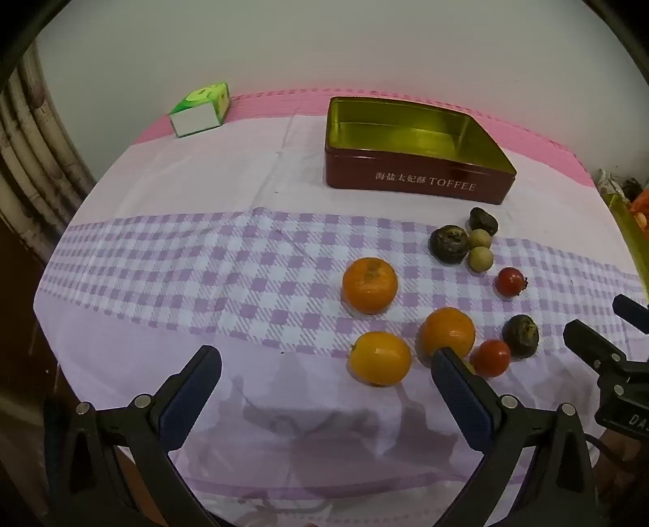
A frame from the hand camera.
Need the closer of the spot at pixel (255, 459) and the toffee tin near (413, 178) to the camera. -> spot at pixel (255, 459)
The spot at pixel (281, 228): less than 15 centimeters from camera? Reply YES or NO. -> NO
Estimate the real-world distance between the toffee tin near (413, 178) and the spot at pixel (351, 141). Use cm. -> 13.4
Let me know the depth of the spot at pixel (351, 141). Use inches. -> 12.8
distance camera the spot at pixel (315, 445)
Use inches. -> 5.6
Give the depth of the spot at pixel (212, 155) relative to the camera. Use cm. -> 32.2
